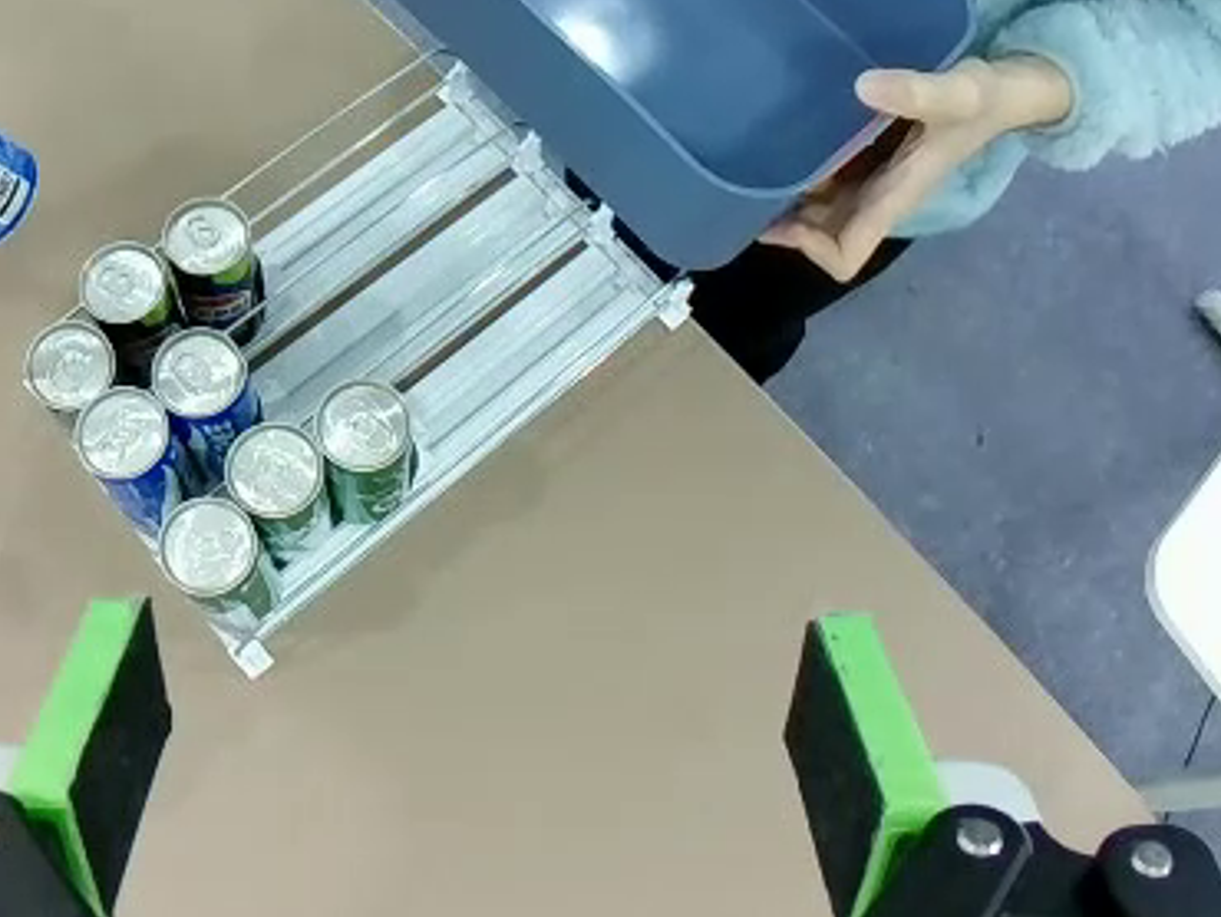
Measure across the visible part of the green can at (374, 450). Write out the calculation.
Physical size ≈ 4.7 cm
Opposite edges: (325, 460), (412, 443)
Size in pixels = √((412 − 325)² + (460 − 443)²) = 89 px
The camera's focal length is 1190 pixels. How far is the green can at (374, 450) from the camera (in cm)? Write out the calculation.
Distance = focal length × physical size / size in pixels = 1190 × 4.7 / 89 = 62.8 cm
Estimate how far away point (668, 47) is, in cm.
65.0
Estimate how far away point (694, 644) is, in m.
0.72
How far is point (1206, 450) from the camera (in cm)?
175.7
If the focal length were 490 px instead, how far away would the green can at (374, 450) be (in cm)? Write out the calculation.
Distance = focal length × physical size / size in pixels = 490 × 4.7 / 89 = 25.9 cm
